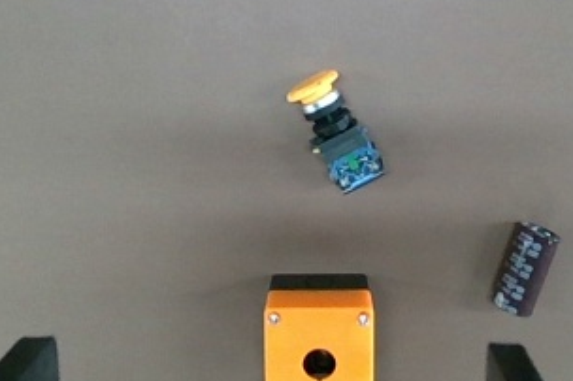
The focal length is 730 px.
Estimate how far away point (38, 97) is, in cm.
52.0
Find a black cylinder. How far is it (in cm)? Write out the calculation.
Pixel: (524, 266)
Edges: (508, 313), (539, 225)
Span in the image = sqrt((539 - 508)^2 + (313 - 225)^2) = 93 px
Real span ≈ 6.6 cm
Depth = focal length * real span / span in the image = 730 * 6.6 / 93 = 51.8 cm
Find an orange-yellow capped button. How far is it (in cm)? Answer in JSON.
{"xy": [338, 131], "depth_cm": 49.8}
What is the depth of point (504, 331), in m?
0.54
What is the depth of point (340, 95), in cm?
49.5
